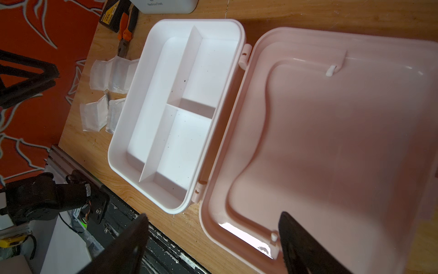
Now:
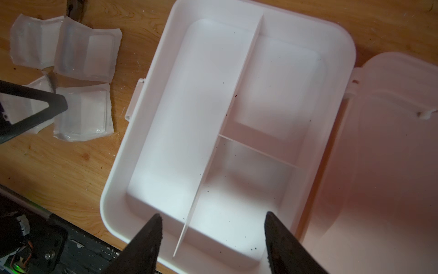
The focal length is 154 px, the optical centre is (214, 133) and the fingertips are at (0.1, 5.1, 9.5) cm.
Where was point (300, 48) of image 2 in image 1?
[227, 41]
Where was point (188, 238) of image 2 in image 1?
[156, 180]
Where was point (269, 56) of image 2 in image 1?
[206, 51]
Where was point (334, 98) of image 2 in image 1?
[232, 68]
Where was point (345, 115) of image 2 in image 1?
[242, 79]
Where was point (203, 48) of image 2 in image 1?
[170, 55]
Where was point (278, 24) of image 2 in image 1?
[205, 29]
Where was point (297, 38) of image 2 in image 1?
[220, 35]
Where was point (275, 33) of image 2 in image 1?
[209, 35]
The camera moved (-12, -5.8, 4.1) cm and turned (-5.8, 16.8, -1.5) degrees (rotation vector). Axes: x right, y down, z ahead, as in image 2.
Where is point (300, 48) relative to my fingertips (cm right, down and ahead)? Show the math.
Match in image 1: (227, 41)
Lens distortion: small
Without the rotation = (227, 41) rotated by (5.8, -16.8, 1.5) degrees = (183, 16)
Disparity in x = 183 - 300 = -117 px
Pixels from centre = 183 - 214 = -31 px
Depth = (focal length * move right - pixels from centre * move ahead) / disparity = (154 * (-12) - (-31) * 4.1) / (-117) = (-1848 - (-127.1)) / (-117) = -1720.9 / (-117) = 14.7 cm
Right of the camera ≈ 8.3 cm
Down from the camera ≈ -7.6 cm
From the fingertips = (right, down, depth) - fingertips = (8.3, -7.6, 14.7) - (0.1, 5.1, 9.5) = (8.2, -12.7, 5.2) cm
Is that point where the fingertips would close? no
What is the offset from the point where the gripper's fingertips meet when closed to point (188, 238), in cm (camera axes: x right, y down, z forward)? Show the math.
Match in image 1: (156, 180)
Lens distortion: small
Without the rotation = (156, 180) rotated by (5.8, -16.8, 1.5) degrees = (97, 168)
Disparity in x = 97 - 188 = -91 px
Pixels from centre = 97 - 214 = -117 px
Depth = (focal length * move right - pixels from centre * move ahead) / disparity = (154 * (-12) - (-117) * 4.1) / (-91) = (-1848 - (-479.7)) / (-91) = -1368.3 / (-91) = 15.0 cm
Right of the camera ≈ -2.6 cm
Down from the camera ≈ 9.5 cm
From the fingertips = (right, down, depth) - fingertips = (-2.6, 9.5, 15.0) - (0.1, 5.1, 9.5) = (-2.7, 4.4, 5.5) cm
Is that point where the fingertips would close? no
